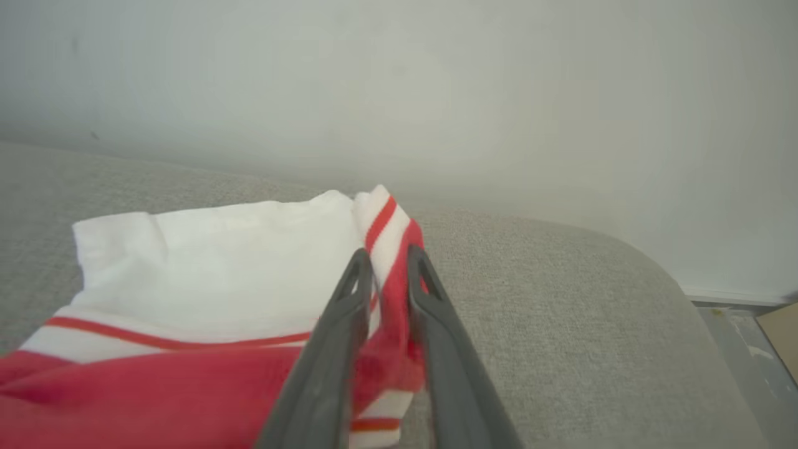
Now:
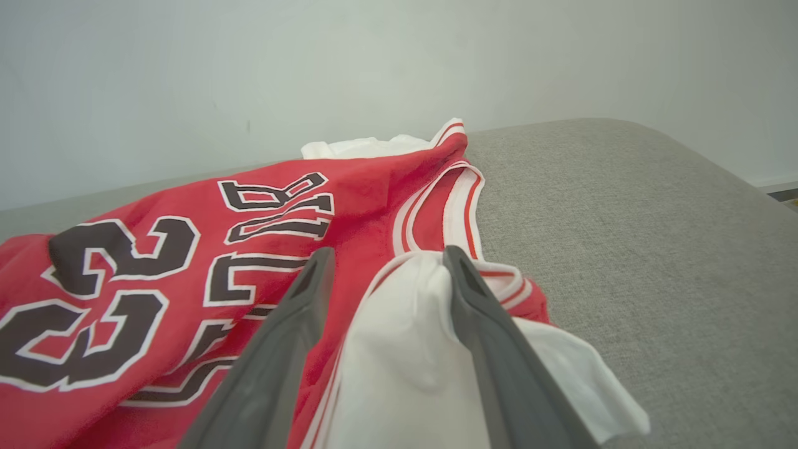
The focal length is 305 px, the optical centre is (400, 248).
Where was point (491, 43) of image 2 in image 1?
[582, 73]
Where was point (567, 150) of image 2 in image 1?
[665, 381]
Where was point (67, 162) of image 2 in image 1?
out of view
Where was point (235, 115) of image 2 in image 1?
[112, 35]
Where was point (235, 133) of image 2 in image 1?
[112, 66]
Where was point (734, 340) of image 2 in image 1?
out of view
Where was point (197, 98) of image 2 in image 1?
out of view
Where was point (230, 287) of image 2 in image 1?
out of view
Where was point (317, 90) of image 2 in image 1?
[273, 41]
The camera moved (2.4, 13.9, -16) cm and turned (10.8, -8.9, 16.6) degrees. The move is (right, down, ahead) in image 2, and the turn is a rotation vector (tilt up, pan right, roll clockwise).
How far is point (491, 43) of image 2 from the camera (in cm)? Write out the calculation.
Match in image 1: (582, 73)
Lens distortion: small
With the camera's turn undone = (582, 73) rotated by (-10.8, 8.9, -16.6) degrees = (577, 81)
Parallax in x = 577 − 491 = 86 px
Pixels from centre = 577 − 400 = 177 px
Depth = (focal length × move right − pixels from centre × move ahead) / parallax = (305 × 2.4 − 177 × (-16)) / 86 = (732 − (-2832)) / 86 = 3564 / 86 = 41.4 cm
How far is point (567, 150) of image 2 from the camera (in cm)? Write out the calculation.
Match in image 1: (665, 381)
Lens distortion: too large to triangulate
Depth ≈ 27.8 cm
